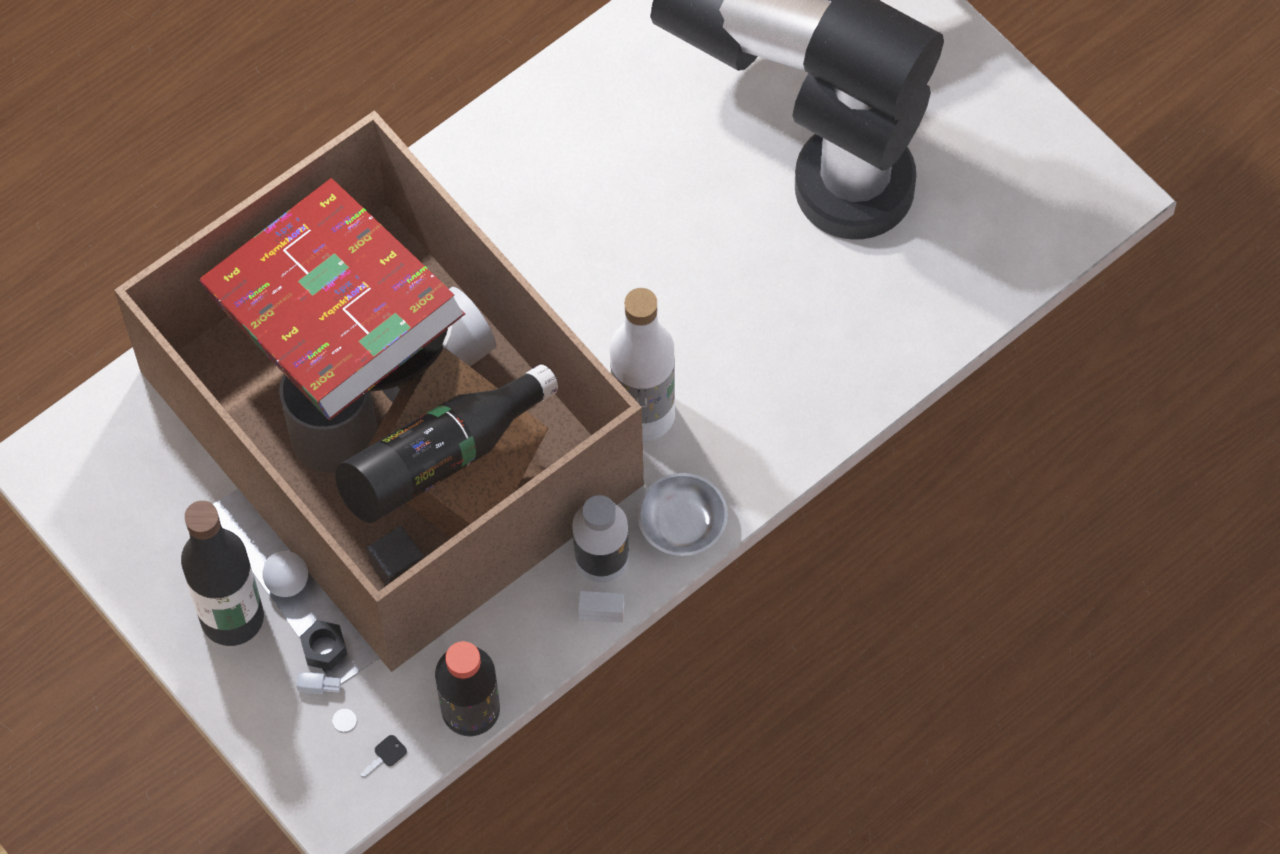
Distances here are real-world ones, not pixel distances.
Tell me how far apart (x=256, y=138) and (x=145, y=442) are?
111.2 centimetres

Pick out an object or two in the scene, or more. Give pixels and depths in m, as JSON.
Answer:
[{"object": "key", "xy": [386, 753], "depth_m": 3.275}, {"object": "bottle", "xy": [467, 689], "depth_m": 3.196}]

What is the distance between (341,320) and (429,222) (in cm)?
22.9

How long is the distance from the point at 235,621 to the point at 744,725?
0.993m

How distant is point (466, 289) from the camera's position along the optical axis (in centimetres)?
346.3

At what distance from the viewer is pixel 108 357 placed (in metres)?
4.335

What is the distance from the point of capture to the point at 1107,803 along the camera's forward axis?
4078 mm

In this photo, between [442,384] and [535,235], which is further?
[535,235]

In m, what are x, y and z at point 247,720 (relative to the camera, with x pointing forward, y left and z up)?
(3.294, 0.361, -0.270)

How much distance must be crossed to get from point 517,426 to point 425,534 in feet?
0.464

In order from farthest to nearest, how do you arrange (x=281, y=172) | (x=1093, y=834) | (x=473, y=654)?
(x=281, y=172)
(x=1093, y=834)
(x=473, y=654)

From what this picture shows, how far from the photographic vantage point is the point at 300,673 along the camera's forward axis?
3296mm

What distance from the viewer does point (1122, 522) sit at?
4.226 meters

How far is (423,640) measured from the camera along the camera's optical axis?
10.848ft

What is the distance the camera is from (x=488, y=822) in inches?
160.52

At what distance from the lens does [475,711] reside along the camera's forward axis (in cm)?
323.0

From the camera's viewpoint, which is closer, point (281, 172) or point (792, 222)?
point (792, 222)

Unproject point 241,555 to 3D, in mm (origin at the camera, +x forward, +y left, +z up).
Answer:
(3202, 356, -115)
